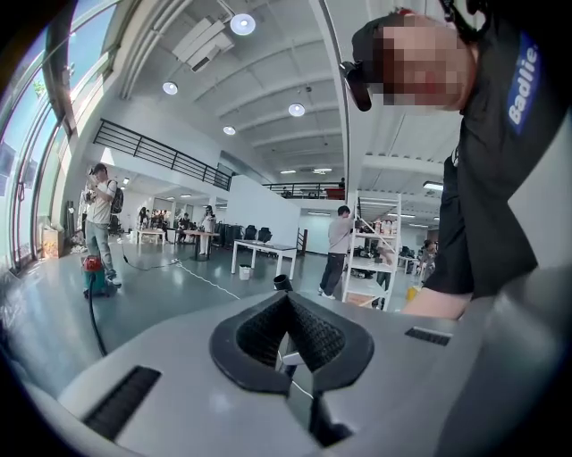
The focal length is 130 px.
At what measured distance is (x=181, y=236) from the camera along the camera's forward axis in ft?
16.36

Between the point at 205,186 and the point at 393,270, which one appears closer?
the point at 393,270

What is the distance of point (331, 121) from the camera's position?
500.7cm

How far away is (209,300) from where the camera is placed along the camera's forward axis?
1.58m

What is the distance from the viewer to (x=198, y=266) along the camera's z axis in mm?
2788

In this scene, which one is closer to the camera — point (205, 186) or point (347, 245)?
point (347, 245)

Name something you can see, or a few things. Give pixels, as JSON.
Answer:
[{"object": "red vacuum cleaner", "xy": [92, 269]}]

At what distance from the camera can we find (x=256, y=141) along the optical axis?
273.33 inches

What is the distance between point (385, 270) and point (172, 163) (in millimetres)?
6855

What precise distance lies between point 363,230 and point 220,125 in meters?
7.61

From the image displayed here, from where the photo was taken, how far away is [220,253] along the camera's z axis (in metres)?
4.58

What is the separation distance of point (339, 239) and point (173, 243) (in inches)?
243.64

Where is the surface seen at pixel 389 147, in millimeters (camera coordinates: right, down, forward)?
(1718, -1313, 1726)

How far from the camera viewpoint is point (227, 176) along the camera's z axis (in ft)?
21.78

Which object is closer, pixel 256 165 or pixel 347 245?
pixel 347 245

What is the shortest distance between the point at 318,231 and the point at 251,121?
6296 millimetres

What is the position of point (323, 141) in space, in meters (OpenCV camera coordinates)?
(1.955, -4.464, 6.251)

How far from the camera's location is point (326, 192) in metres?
6.30
